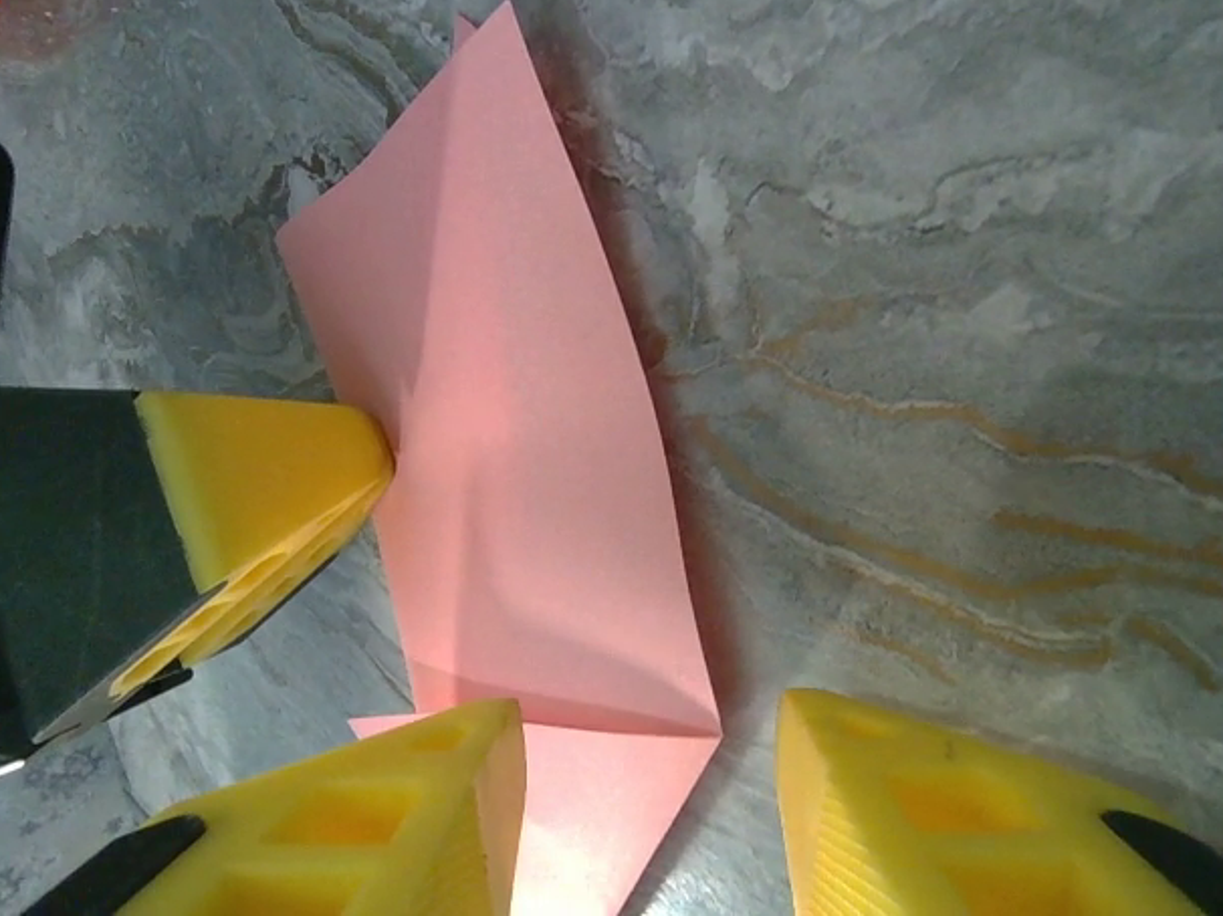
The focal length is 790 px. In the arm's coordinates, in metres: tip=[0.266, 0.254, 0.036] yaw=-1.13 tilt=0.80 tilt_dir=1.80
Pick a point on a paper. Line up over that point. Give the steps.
Paper: pixel (449, 271)
Going straight down, the gripper lands at: (757, 660)
Gap right in the picture ≈ -0.058 m
Gap up in the picture ≈ 0.050 m
Picture right, in the arm's axes = (cos(yaw), sin(yaw)) = (cos(-1.13), sin(-1.13)) = (0.427, -0.904)
Picture up, in the arm's axes = (-sin(yaw), cos(yaw)) = (0.904, 0.427)
Move = gap right × picture right + gap up × picture up = -0.058 × (0.427, -0.904) + 0.050 × (0.904, 0.427) = (0.020, 0.074) m
Target = tip + move = (0.266, 0.254) + (0.020, 0.074) = (0.286, 0.328) m
Length of the move = √(0.020² + 0.074²) = 0.077 m
Lined up before the move (within 0.02 m)? 0.077 ≥ 0.02, so no
